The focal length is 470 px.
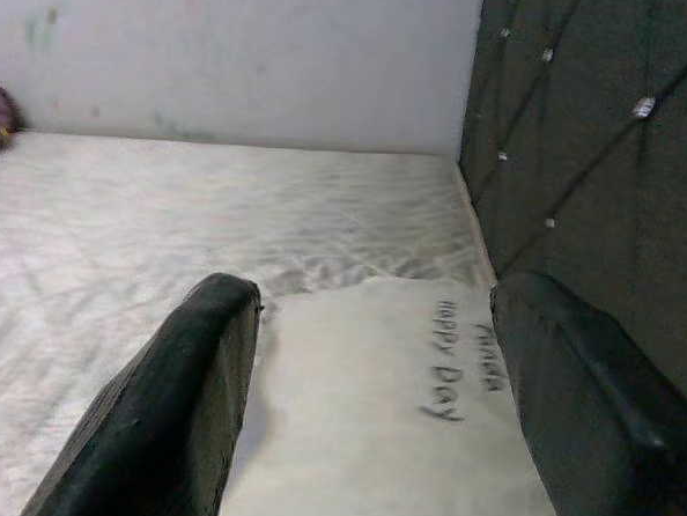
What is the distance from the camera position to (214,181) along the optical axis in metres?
1.048

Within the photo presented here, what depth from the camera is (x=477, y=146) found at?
964mm

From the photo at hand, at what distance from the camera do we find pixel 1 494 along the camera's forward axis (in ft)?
1.492

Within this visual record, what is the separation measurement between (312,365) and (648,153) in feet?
1.071

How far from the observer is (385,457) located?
321 mm

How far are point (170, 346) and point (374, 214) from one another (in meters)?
0.873

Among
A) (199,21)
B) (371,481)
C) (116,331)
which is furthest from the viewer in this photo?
(199,21)

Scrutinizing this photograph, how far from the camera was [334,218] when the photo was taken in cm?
91.6

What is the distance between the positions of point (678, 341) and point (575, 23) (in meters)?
0.380

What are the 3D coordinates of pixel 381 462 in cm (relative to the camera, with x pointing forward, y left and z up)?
(31.9, -2.6, -13.8)

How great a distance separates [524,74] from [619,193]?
1.147 ft

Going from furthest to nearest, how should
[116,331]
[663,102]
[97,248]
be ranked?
[97,248]
[116,331]
[663,102]

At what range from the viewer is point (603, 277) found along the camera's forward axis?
42.7 cm

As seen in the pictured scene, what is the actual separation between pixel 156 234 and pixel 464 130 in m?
0.721

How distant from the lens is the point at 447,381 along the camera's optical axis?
374 mm

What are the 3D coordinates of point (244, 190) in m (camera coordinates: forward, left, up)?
(1.011, 0.212, 0.145)

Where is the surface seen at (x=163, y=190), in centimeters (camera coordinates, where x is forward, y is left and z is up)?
(100.6, 38.5, 14.5)

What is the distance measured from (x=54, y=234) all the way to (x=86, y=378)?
1.304 ft

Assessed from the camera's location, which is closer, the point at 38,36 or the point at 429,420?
the point at 429,420

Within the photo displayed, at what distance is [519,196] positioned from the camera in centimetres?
67.4

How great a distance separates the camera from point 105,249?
2.676 ft

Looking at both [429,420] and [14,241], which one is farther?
[14,241]

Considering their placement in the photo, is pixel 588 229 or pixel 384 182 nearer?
pixel 588 229
